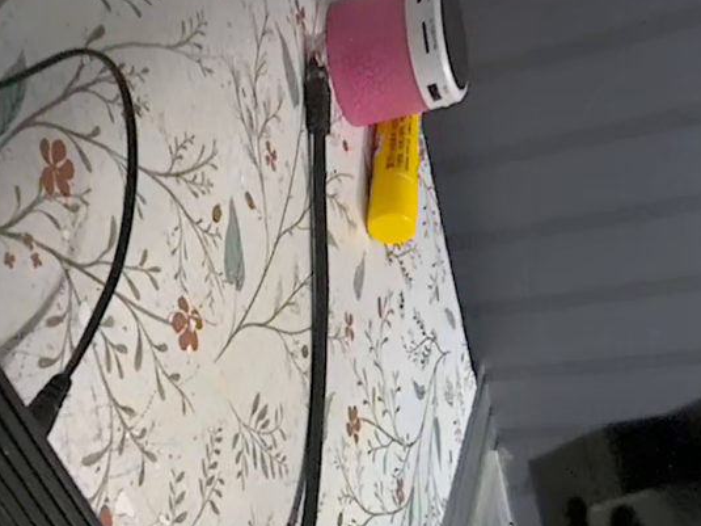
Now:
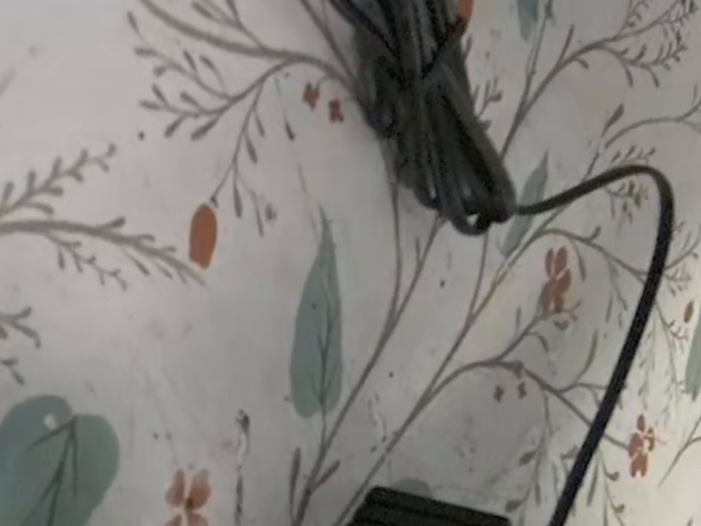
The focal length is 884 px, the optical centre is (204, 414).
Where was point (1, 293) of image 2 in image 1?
out of view
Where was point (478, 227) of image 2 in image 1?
out of view
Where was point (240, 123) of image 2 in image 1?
out of view
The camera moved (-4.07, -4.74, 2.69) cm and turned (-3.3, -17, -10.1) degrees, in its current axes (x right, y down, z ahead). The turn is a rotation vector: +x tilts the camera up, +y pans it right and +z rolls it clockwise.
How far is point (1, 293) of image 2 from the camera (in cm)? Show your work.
Same point in image 1: out of view, so can't triangulate
Estimated depth ~ 10.8 cm
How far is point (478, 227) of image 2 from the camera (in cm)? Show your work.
Same point in image 1: out of view, so can't triangulate
Estimated depth ~ 16.4 cm
